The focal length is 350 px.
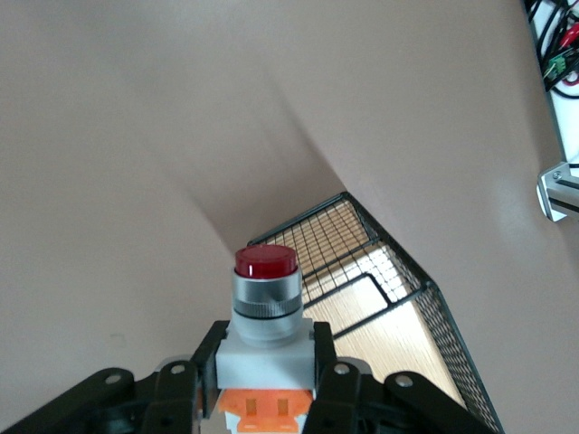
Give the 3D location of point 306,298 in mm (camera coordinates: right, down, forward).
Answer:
(13, 72, 324)

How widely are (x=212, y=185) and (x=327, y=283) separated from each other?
214 mm

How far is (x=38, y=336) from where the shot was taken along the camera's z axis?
503mm

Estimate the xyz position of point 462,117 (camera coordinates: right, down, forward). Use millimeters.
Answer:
(222, -136, 455)

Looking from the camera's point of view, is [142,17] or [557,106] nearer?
[142,17]

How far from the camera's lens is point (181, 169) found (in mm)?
444

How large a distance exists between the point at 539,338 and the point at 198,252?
22.96 inches

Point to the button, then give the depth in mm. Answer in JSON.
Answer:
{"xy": [266, 307], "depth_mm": 126}

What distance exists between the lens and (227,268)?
49.5 centimetres

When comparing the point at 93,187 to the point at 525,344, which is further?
the point at 525,344

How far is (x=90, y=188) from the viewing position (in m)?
0.441

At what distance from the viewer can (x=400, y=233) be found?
1.645 ft

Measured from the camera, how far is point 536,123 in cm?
46.7

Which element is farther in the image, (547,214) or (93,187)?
(547,214)

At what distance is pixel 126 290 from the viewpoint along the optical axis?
491 mm

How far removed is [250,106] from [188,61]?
8.6 cm

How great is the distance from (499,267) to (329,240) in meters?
0.323

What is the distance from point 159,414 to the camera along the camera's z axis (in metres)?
0.087
